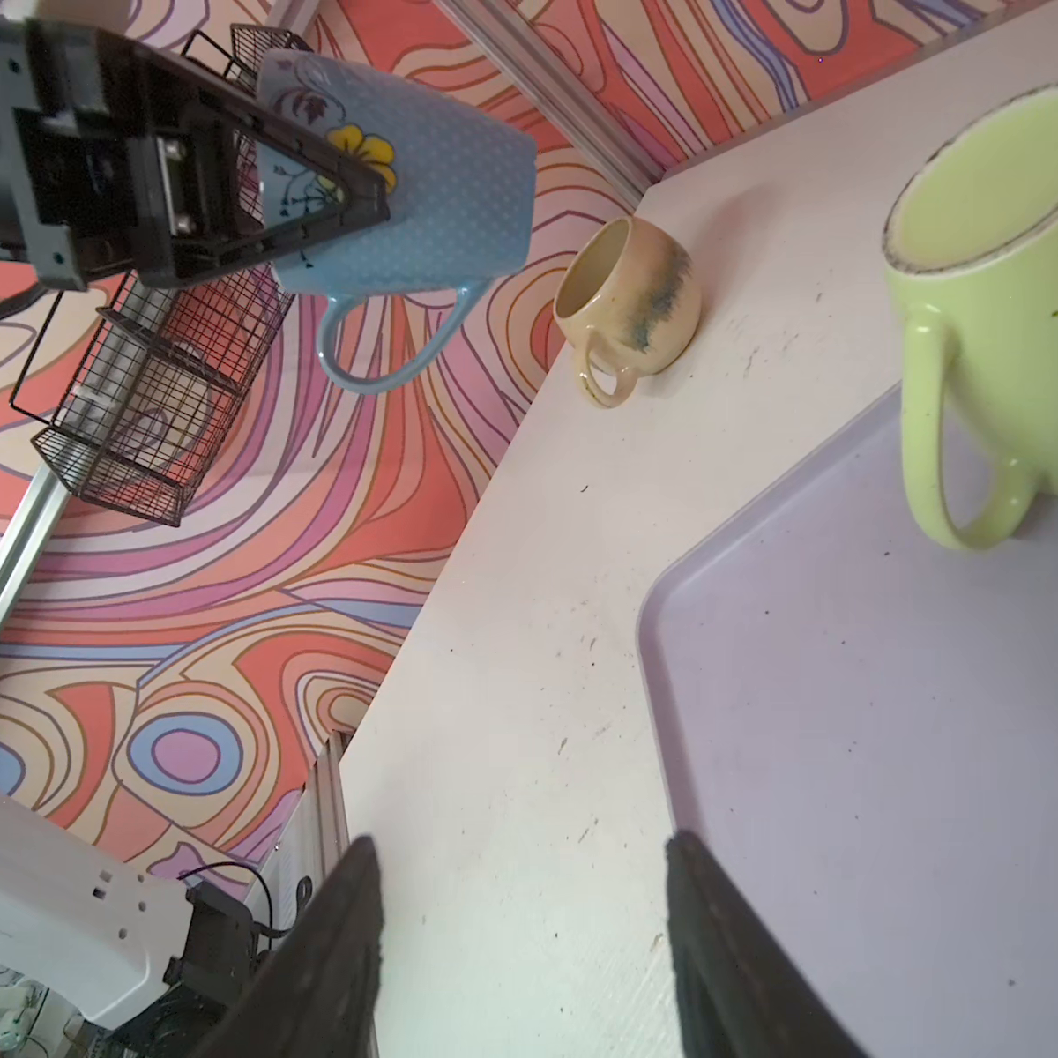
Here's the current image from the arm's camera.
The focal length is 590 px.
Euclidean distance the tan ceramic mug at (630,299) to the lilac tray at (1036,865) (mm) ... 343
the tan ceramic mug at (630,299)-the pale-blue floral ceramic mug at (454,163) closer to camera ... pale-blue floral ceramic mug
the lilac tray at (1036,865) depth (from camera) (mm) ... 175
the tan ceramic mug at (630,299) breadth (mm) ... 104
